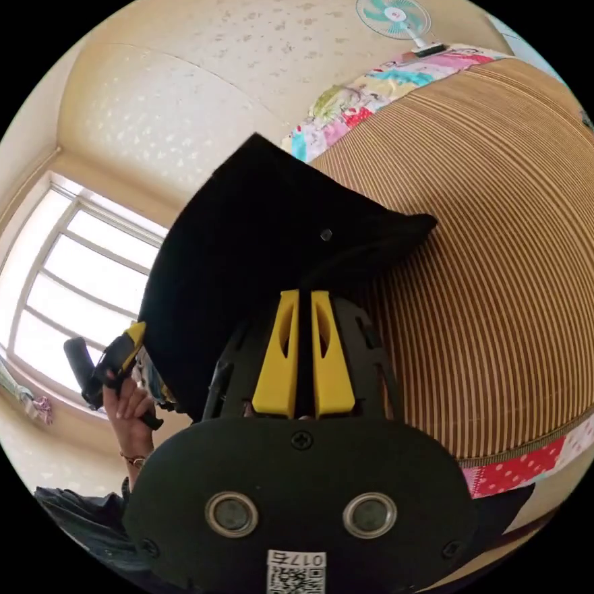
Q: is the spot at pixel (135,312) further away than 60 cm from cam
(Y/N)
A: Y
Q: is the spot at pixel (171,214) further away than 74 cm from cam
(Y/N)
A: Y
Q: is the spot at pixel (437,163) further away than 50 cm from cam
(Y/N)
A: N
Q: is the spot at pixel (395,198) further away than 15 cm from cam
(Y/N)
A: Y
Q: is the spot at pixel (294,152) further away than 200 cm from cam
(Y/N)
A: N
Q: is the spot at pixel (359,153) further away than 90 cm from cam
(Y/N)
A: N
